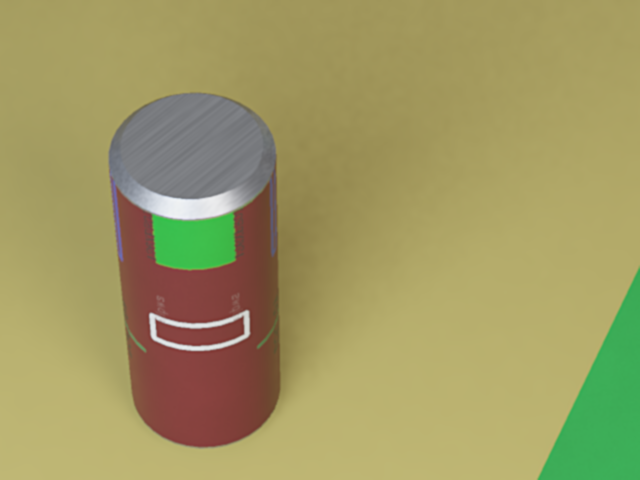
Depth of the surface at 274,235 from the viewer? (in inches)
30.3 in
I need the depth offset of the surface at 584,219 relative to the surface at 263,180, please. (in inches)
6.3 in
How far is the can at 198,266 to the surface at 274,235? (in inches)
1.3 in
